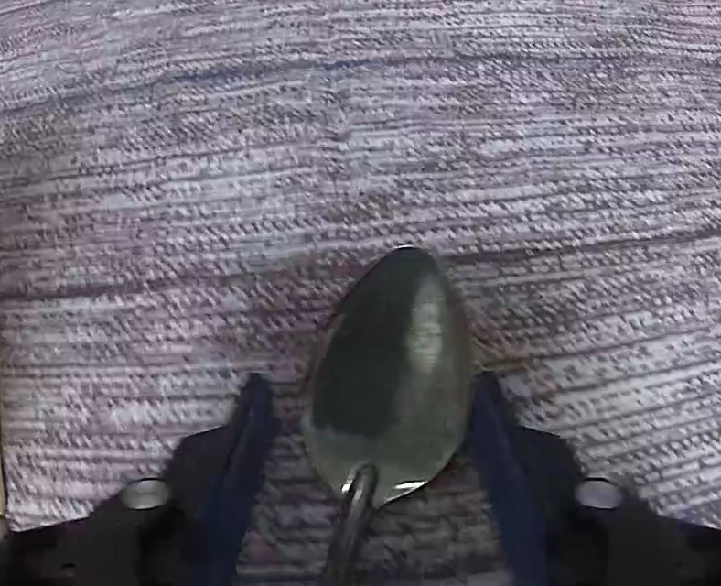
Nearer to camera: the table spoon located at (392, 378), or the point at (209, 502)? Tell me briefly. Looks like the point at (209, 502).
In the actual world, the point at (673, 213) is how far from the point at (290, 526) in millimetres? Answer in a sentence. It's about 136 millimetres.
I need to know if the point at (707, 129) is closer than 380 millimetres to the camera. yes
